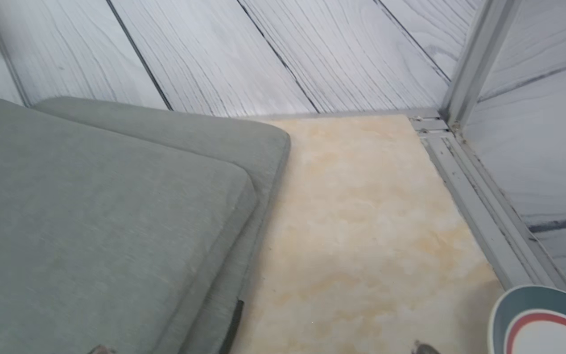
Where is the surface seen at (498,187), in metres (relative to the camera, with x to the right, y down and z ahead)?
(0.266, 0.012, 0.393)

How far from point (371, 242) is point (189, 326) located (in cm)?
18.3

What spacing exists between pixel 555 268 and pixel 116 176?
44.8 cm

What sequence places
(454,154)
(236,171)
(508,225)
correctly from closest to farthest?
(236,171) → (508,225) → (454,154)

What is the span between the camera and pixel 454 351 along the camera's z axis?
0.777 ft

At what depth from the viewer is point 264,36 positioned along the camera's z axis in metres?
0.411

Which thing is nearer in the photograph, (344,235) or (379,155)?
(344,235)

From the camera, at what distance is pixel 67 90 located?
0.427 m

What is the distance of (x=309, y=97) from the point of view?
46.2 cm

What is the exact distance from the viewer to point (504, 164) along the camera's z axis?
0.396 metres

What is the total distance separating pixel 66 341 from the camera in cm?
17.0

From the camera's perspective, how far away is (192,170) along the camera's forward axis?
0.861ft

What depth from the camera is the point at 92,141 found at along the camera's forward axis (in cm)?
28.4

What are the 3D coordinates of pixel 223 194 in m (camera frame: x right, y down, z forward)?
(-0.052, 0.014, 0.254)

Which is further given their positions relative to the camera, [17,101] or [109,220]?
[17,101]

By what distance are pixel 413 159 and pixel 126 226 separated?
0.323m

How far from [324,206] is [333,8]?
0.816 feet

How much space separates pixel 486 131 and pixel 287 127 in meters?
0.266

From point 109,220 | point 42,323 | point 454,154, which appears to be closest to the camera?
point 42,323

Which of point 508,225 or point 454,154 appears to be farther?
point 454,154

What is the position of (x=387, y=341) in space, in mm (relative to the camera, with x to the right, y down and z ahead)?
(80, 119, 240)

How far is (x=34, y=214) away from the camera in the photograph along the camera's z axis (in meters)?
0.225

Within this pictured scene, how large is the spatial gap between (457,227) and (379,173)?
93 millimetres
